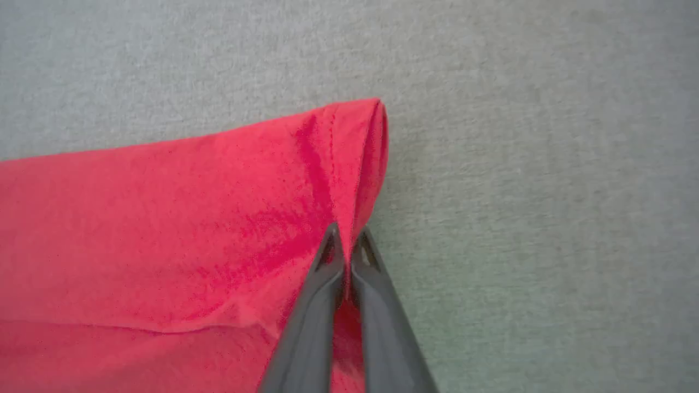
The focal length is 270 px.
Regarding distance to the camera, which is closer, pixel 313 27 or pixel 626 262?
pixel 626 262

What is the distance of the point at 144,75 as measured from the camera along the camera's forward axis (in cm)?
14.5

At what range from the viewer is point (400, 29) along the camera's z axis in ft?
0.440

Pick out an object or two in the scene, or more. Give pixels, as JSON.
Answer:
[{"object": "stitched hem", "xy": [371, 152]}]

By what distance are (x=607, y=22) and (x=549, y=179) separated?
0.305ft

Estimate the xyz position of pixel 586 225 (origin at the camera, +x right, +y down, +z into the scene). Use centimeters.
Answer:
(10.2, 1.3, 11.2)

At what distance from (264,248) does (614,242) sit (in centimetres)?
15.1

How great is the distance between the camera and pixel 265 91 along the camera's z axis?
13.4cm

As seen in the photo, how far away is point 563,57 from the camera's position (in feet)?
0.410

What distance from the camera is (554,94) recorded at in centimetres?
12.2

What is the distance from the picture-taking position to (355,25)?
0.449 feet

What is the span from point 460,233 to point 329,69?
9.9 cm

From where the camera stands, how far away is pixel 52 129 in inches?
5.75

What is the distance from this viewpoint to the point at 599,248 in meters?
0.110

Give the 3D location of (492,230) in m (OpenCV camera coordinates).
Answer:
(0.062, 0.015, 0.114)

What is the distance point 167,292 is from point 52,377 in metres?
0.067
